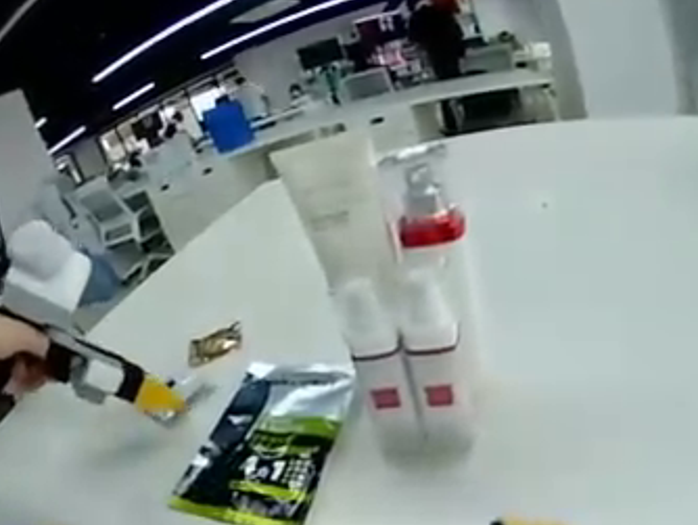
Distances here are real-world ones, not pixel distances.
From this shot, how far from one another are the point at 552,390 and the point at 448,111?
2.997 metres

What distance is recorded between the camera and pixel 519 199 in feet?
1.936

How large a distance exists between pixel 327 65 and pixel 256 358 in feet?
16.851

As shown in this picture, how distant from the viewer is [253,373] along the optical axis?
1.263 feet

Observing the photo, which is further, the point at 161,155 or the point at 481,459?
the point at 161,155

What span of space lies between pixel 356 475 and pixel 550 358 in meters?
0.166

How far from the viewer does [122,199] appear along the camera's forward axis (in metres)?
3.121

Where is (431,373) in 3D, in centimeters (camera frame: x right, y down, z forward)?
(4.4, 5.6, 22.2)

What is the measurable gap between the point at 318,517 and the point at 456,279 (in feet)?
0.531

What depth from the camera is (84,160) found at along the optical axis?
15.885ft

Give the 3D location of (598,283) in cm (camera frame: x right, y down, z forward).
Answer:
(23.3, 0.9, 36.0)

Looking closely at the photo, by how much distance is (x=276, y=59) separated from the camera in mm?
5338

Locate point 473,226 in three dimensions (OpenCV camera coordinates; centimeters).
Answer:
(15.9, -4.9, 54.6)

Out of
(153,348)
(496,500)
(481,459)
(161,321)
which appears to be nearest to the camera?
(496,500)

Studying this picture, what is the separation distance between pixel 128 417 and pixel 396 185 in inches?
13.63

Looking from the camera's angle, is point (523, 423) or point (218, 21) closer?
point (523, 423)

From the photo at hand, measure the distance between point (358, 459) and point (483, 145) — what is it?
83.7 centimetres

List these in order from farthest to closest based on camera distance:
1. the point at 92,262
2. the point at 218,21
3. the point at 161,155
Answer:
the point at 218,21 → the point at 92,262 → the point at 161,155

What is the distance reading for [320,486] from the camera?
9.89 inches

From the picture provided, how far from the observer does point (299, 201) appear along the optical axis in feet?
0.842

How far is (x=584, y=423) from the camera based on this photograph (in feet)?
0.768

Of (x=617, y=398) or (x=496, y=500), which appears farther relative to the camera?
(x=617, y=398)

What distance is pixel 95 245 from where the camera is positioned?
3260 millimetres
